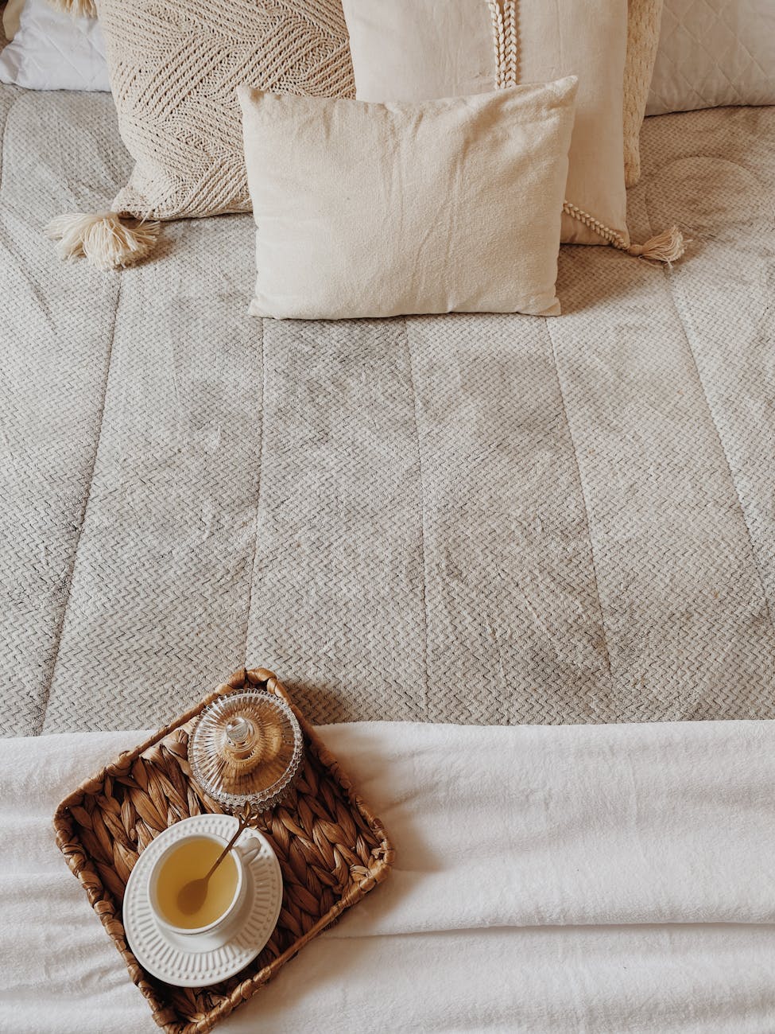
Operator: From the camera's point of view, which is nearer: point (134,689) or the white teacup?
Robot: The white teacup.
Operator: From the camera's point of view, which is nearer: point (465,215) or the white saucer?
Robot: The white saucer.
Operator: From the camera's point of view, which is nearer: point (344,794) or point (482,119)?
Robot: Point (344,794).
Operator: Range to the metal spoon?
Robot: 1.26 meters.
Operator: Distance of the glass jar lid from camera < 3 meters?
Robot: Yep.
Operator: how far apart the metal spoon at (200,885) and the white teacup at (240,892)
Robot: 0.05 meters.
Operator: What's the 3D distance the glass jar lid at (246,748) to point (465,215)?
Robot: 0.75 meters.
